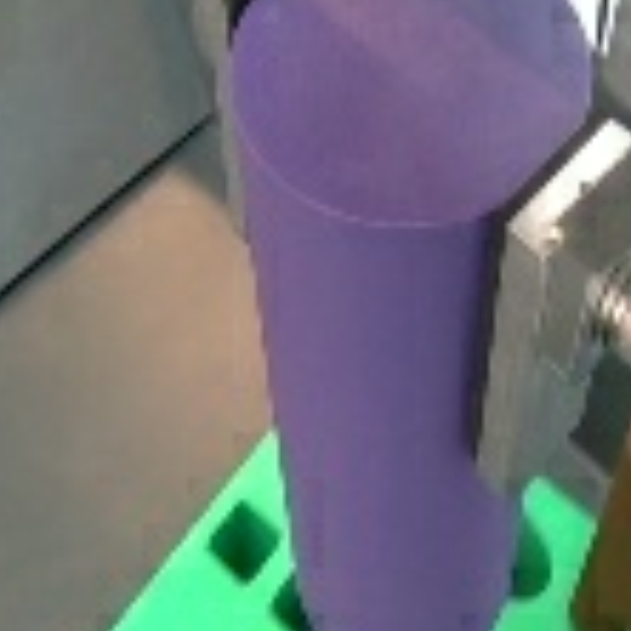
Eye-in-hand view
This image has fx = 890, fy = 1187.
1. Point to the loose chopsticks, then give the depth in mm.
can't see any loose chopsticks
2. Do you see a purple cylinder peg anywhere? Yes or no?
yes
